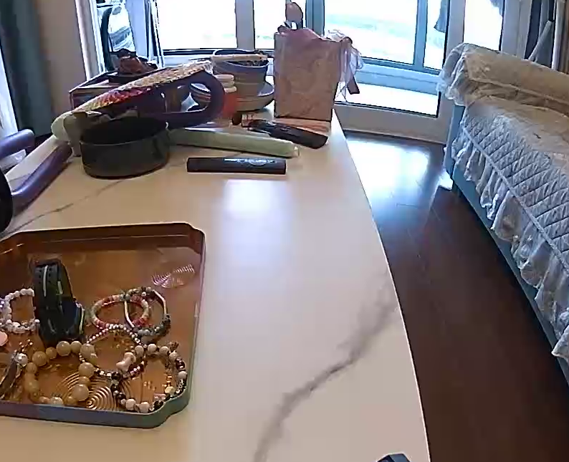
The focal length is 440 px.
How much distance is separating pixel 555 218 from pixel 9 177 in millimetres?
1148

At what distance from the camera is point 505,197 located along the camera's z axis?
1194 mm

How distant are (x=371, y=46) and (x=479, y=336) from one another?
8.855ft

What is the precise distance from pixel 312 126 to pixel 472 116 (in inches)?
34.13

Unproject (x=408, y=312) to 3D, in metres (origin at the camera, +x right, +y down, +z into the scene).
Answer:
(0.305, 0.184, 1.033)

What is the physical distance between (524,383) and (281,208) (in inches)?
28.29

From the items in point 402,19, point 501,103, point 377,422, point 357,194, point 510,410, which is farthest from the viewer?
point 402,19

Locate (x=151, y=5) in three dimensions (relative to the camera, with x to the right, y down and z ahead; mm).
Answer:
(-932, -1874, 3124)

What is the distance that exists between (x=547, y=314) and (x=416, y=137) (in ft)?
5.061

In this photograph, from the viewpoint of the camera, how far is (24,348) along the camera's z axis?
1.065 feet

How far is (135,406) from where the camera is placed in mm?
286

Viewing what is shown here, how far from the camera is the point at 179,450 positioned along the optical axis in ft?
0.866

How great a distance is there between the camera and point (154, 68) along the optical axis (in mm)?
934

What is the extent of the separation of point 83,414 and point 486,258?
4.236 ft

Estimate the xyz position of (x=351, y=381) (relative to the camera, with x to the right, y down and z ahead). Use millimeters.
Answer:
(56, 116, 334)

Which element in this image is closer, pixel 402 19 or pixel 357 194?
pixel 357 194

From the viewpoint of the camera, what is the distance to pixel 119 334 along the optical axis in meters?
0.351

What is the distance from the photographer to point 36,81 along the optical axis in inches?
75.36

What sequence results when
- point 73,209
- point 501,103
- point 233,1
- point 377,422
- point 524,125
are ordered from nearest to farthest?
point 377,422, point 73,209, point 524,125, point 501,103, point 233,1

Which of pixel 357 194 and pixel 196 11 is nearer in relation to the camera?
pixel 357 194

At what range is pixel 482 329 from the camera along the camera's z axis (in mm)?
1002

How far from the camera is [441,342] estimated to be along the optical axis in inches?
37.58

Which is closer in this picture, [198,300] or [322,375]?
[322,375]
